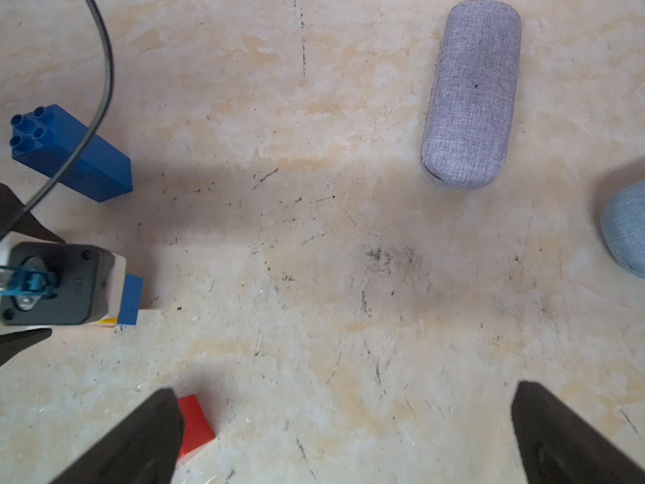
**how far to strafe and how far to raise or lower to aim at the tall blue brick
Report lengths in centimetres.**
20.6 centimetres left and 2.9 centimetres up

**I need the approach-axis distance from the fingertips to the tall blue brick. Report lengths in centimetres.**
roughly 17.4 centimetres

